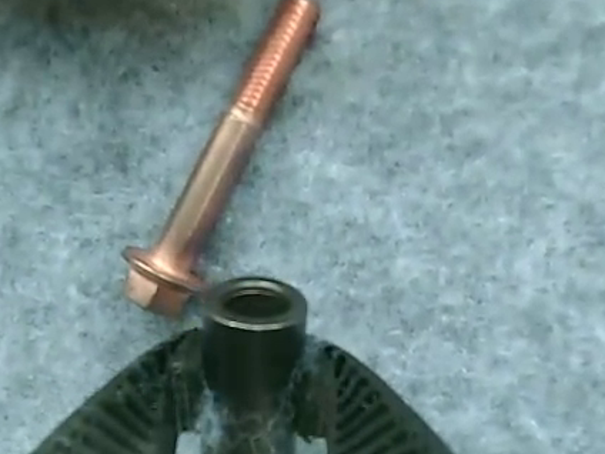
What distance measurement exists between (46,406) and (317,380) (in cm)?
8.4

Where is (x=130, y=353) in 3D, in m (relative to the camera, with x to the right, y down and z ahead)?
(-0.042, 0.031, 0.155)

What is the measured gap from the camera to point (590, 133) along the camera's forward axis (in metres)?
0.133

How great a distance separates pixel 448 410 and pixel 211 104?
3.42 inches

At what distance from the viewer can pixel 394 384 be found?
0.464 feet

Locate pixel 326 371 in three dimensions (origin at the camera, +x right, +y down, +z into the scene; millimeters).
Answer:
(4, 26, 114)

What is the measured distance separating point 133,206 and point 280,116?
0.138 ft

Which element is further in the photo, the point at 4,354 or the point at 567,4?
the point at 4,354

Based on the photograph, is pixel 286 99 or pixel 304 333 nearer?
pixel 304 333

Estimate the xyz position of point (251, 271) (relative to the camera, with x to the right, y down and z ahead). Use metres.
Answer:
(-0.012, 0.010, 0.148)

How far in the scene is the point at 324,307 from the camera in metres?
0.145

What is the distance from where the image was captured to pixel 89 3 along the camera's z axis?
15.8 centimetres

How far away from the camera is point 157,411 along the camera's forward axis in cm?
10.1

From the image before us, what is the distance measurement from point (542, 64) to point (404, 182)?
0.120ft

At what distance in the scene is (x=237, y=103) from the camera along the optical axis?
141 millimetres

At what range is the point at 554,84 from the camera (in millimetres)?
134

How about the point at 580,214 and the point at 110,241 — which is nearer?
the point at 580,214

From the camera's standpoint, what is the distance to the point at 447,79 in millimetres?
139

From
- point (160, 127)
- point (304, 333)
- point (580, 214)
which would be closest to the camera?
point (304, 333)

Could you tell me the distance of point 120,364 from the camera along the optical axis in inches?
6.12

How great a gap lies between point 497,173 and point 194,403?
0.253 feet

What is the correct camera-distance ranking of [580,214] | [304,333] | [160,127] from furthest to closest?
[160,127] → [580,214] → [304,333]
